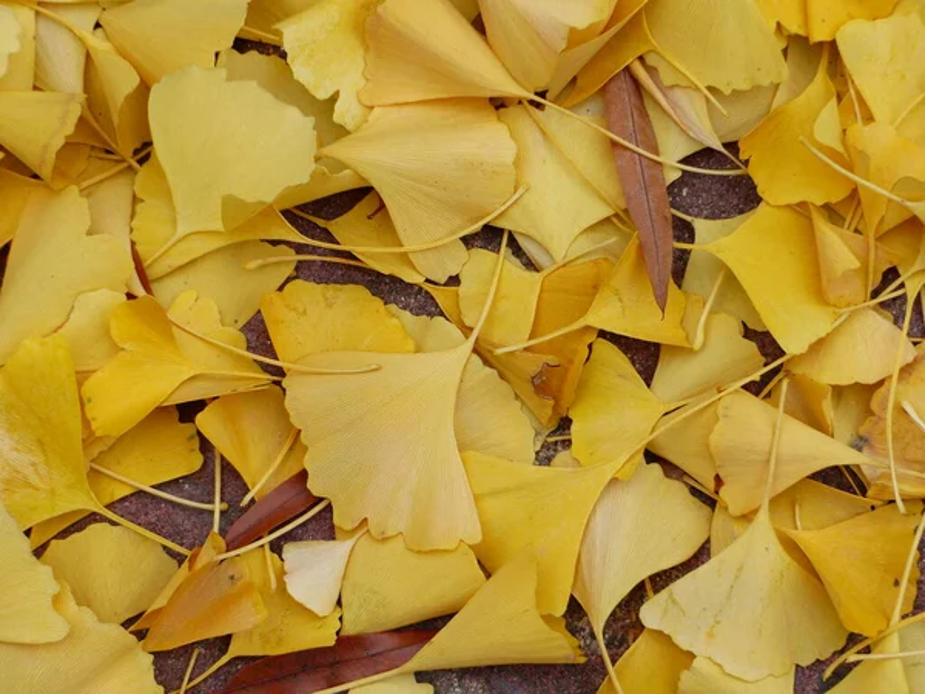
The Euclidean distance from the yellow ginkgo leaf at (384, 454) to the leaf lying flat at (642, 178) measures 11.8 cm.
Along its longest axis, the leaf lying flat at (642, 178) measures 7.5 cm.
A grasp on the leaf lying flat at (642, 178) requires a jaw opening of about 1.4 cm.
